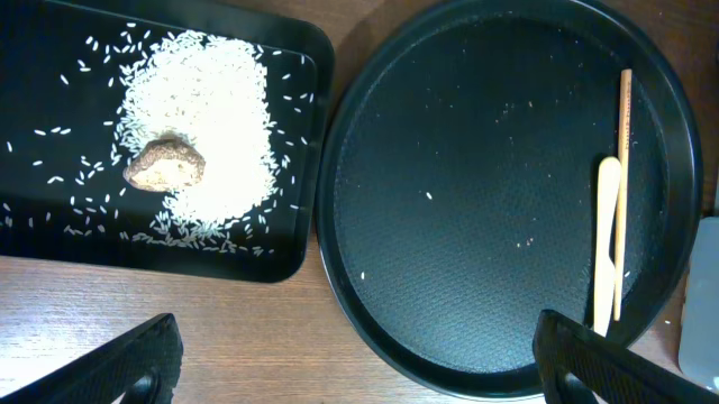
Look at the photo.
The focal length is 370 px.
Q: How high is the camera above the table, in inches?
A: 12.1 in.
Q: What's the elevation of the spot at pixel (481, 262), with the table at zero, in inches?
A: 0.0 in.
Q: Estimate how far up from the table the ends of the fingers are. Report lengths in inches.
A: 8.5 in.
